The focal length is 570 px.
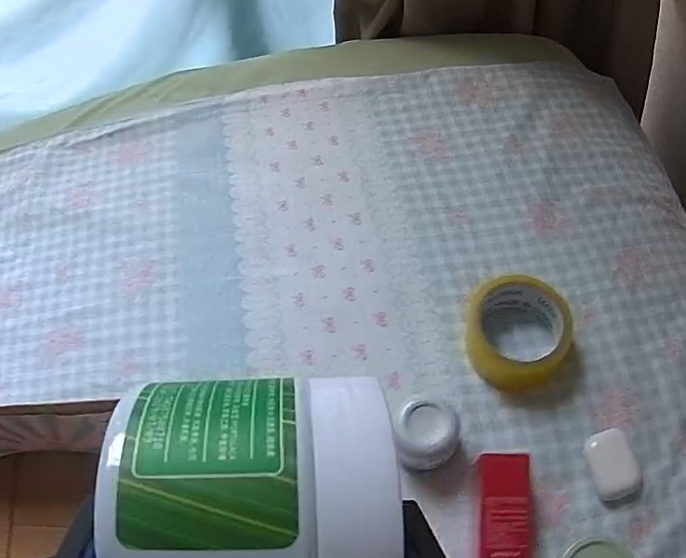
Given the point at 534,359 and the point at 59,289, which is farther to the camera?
the point at 59,289

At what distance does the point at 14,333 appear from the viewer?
54.4 cm

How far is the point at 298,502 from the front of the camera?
9.0 centimetres

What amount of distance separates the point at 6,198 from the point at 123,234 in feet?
0.71

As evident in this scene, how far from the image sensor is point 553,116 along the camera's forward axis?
0.65 meters

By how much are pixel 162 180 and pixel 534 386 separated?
462 mm

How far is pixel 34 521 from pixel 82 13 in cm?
81.3

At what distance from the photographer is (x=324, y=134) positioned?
65.7 centimetres

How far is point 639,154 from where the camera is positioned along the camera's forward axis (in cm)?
62.7

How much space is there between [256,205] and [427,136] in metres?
0.21

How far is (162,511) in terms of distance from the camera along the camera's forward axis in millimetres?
86

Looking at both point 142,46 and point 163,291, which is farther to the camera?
point 142,46

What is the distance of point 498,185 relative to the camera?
59.6 centimetres

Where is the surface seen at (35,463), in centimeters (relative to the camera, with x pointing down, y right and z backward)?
(16.8, -28.5, -45.6)

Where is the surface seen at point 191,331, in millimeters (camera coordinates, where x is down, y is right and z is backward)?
(49, -143, -527)

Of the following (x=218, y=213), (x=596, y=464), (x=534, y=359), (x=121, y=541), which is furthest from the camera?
(x=218, y=213)

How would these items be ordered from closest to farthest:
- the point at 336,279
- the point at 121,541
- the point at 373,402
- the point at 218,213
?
the point at 121,541
the point at 373,402
the point at 336,279
the point at 218,213

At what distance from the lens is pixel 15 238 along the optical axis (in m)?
0.62

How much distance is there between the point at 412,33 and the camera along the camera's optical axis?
0.78 m

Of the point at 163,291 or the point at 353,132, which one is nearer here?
the point at 163,291

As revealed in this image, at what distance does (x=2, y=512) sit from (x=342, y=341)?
361 millimetres

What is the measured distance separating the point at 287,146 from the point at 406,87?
172 mm

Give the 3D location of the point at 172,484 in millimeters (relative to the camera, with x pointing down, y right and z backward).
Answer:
(35, -29, -89)
